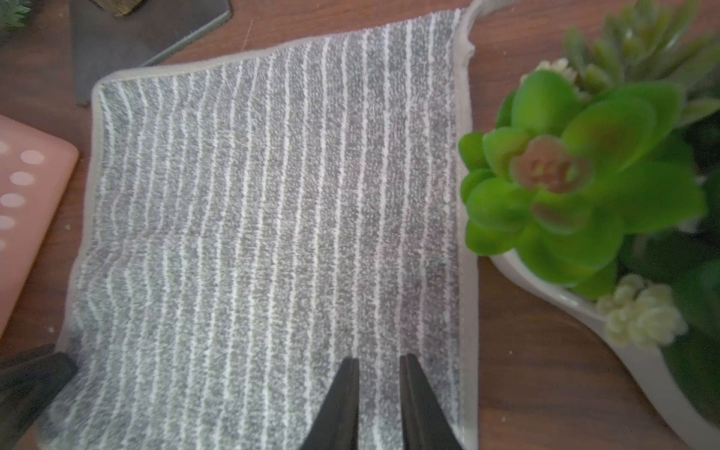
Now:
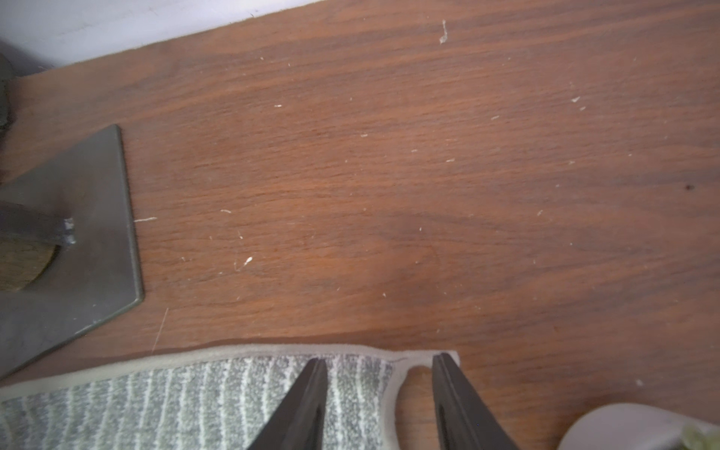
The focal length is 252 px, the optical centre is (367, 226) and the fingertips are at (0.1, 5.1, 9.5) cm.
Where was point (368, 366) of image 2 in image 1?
[440, 21]
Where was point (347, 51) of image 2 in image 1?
out of view
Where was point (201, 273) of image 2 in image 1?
out of view
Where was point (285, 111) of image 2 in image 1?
out of view
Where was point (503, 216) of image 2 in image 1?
out of view
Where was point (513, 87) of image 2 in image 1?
out of view
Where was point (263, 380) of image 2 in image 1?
[342, 45]
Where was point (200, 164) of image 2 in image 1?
out of view
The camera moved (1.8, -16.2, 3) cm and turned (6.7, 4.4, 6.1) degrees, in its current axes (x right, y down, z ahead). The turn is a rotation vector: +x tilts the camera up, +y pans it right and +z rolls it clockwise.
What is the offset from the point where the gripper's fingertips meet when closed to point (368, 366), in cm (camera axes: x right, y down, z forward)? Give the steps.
In image 1: (440, 21)
Lens distortion: small, but non-square pixels can throw off triangulation
Depth by eye ≈ 12.9 cm
Right of the camera ≈ 0.0 cm
Down from the camera ≈ 6.7 cm
Offset = (right, down, depth) − fingertips = (0.0, 6.7, 12.9) − (0.1, 5.1, 9.5) = (-0.1, 1.6, 3.4) cm
Is that point where the fingertips would close? no
